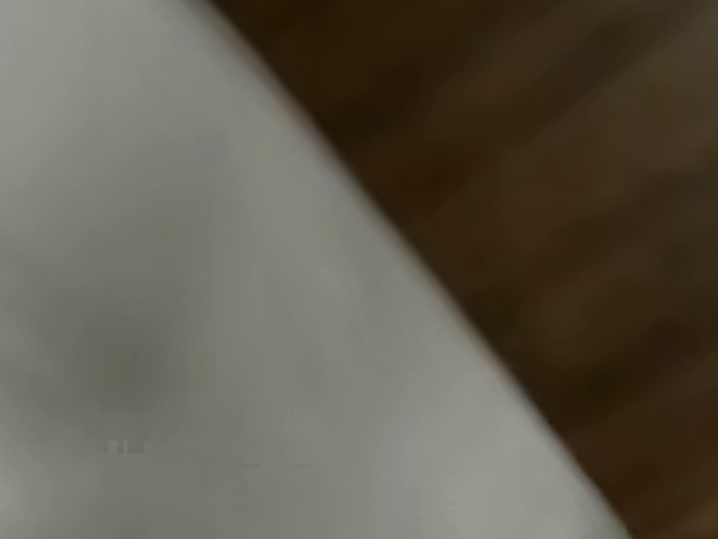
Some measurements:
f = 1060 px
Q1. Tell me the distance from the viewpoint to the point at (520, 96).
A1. 0.075 metres.

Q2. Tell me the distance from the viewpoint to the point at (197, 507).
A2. 0.086 metres.

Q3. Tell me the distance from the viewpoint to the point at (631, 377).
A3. 0.086 metres.

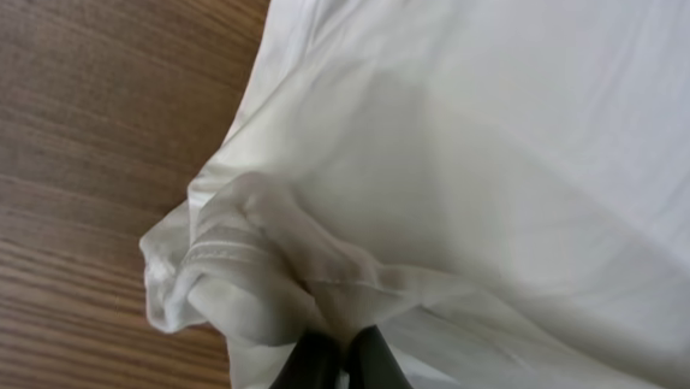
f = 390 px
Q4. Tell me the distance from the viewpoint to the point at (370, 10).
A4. 0.174 metres.

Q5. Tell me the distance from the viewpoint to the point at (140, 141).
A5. 0.169 metres.

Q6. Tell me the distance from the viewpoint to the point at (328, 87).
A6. 0.180 metres.

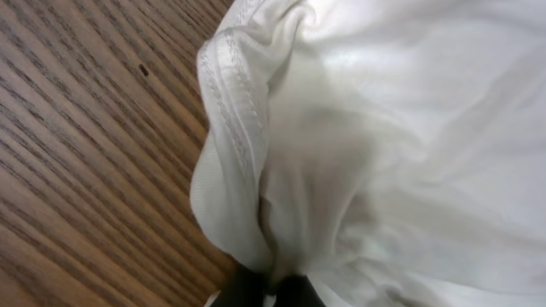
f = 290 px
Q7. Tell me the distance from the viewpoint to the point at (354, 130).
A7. 0.115 metres.

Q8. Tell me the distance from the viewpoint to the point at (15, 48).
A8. 0.096 metres.

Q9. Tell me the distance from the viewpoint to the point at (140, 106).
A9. 0.108 metres.

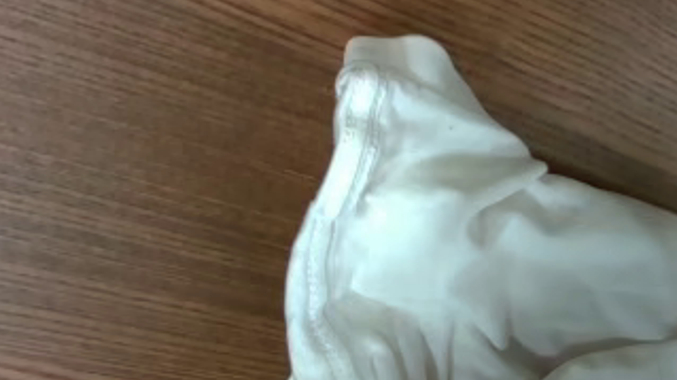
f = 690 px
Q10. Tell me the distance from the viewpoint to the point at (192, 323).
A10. 0.221 metres.

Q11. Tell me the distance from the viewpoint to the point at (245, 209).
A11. 0.210 metres.

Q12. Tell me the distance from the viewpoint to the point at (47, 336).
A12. 0.214 metres.

